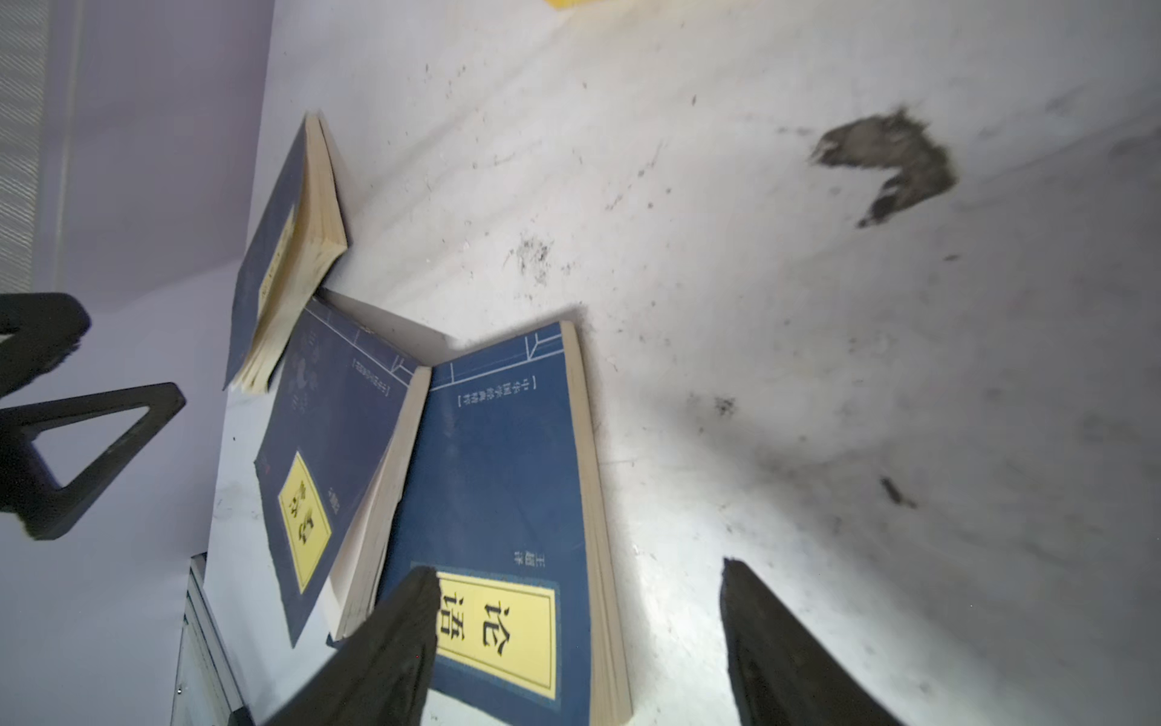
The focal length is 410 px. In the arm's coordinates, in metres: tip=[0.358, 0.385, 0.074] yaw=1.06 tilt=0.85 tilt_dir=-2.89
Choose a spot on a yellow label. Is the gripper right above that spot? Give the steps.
Yellow label: pixel (497, 618)
Spot straight below the gripper: (665, 529)
Gap right in the picture: about -0.064 m
Gap up in the picture: about -0.038 m
Picture right, in the arm's axes = (cos(yaw), sin(yaw)) = (cos(1.06), sin(1.06)) = (0.489, 0.872)
Picture up, in the arm's axes = (-sin(yaw), cos(yaw)) = (-0.872, 0.489)
Move = gap right * picture right + gap up * picture up = -0.064 * (0.489, 0.872) + (-0.038) * (-0.872, 0.489) = (0.002, -0.074) m
New position = tip + move = (0.358, 0.385) + (0.002, -0.074) = (0.360, 0.311) m
Distance to move = sqrt(0.002^2 + (-0.074)^2) = 0.074 m
Lined up (within 0.02 m)? 0.074 >= 0.02, so no
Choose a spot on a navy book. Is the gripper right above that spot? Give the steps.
Navy book: pixel (344, 386)
Spot straight below the gripper: (665, 529)
Gap right in the picture: about -0.183 m
Gap up in the picture: about 0.048 m
Picture right, in the arm's axes = (cos(yaw), sin(yaw)) = (cos(1.06), sin(1.06)) = (0.489, 0.872)
Picture up, in the arm's axes = (-sin(yaw), cos(yaw)) = (-0.872, 0.489)
Move = gap right * picture right + gap up * picture up = -0.183 * (0.489, 0.872) + 0.048 * (-0.872, 0.489) = (-0.131, -0.136) m
New position = tip + move = (0.358, 0.385) + (-0.131, -0.136) = (0.227, 0.249) m
Distance to move = sqrt((-0.131)^2 + (-0.136)^2) = 0.189 m
Lined up (within 0.02 m)? 0.189 >= 0.02, so no
